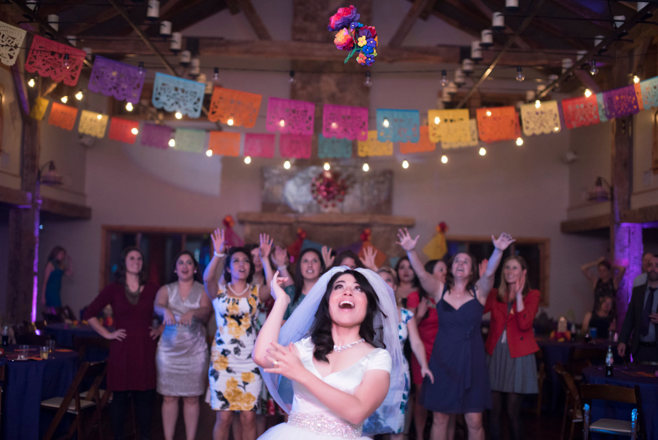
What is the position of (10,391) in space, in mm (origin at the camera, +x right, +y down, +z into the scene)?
(-2208, 1186, 4082)

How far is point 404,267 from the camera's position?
511 cm

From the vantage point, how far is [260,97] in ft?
20.4

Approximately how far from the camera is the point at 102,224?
390 inches

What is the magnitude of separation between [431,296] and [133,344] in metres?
2.23

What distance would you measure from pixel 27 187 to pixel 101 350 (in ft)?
10.3

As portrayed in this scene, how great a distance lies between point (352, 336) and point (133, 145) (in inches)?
333

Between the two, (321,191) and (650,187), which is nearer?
(650,187)

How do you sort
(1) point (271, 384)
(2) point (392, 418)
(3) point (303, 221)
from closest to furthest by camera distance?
(1) point (271, 384)
(2) point (392, 418)
(3) point (303, 221)

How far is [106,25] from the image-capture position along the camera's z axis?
9125 mm

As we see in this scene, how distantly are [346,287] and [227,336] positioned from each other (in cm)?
195

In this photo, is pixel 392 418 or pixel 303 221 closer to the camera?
pixel 392 418

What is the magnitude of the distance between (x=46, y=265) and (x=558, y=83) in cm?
794

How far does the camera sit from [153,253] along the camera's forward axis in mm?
10000

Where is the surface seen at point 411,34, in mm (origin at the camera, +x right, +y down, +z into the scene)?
(1413, -3152, 10047)

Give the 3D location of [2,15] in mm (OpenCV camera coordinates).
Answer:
(-3710, -2323, 6695)

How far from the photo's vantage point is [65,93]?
909cm

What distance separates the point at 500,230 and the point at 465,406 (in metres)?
6.35

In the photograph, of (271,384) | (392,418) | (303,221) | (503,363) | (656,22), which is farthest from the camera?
(303,221)

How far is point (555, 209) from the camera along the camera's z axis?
9.83 m

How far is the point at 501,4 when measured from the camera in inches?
339

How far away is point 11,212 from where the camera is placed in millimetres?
7910

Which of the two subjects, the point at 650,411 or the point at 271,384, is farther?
the point at 650,411
